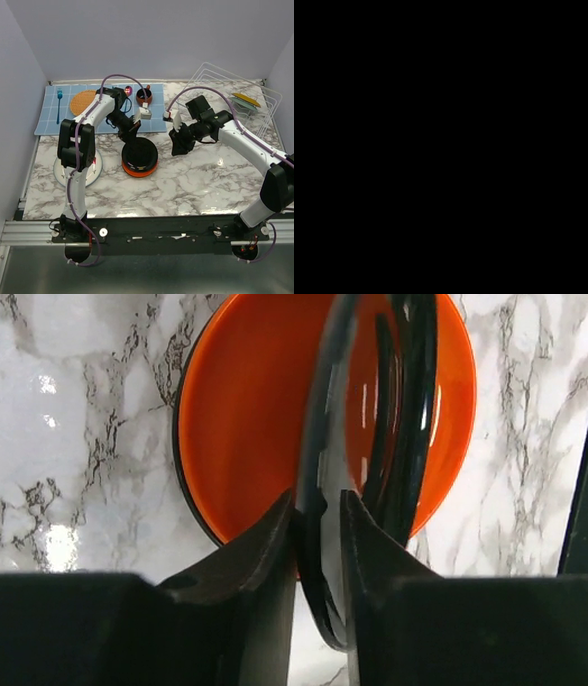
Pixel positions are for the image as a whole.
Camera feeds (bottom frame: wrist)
Question: Measure the sideways offset of the orange-red plate at [259, 384] from the jaws. Tell me briefly.
Answer: Around 2.7 cm to the left.

Question: Robot, how far forward along the gripper's pointing direction is the orange-red plate at [259, 384] from your fingertips? Tell me briefly.
Answer: Around 5.6 cm forward.

